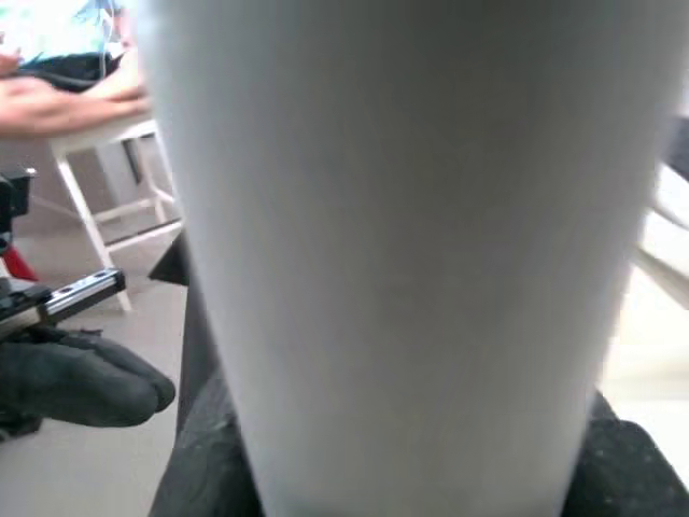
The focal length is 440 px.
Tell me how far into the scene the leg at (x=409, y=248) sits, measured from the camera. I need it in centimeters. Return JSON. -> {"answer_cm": 4.5}
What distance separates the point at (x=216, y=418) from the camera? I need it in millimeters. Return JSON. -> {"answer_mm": 66}
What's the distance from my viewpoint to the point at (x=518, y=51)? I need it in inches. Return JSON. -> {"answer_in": 1.5}
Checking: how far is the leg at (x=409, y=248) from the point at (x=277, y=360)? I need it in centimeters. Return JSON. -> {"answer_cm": 2.3}
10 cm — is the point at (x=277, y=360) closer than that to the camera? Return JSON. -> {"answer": true}
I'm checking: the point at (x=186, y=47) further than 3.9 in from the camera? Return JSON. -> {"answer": false}
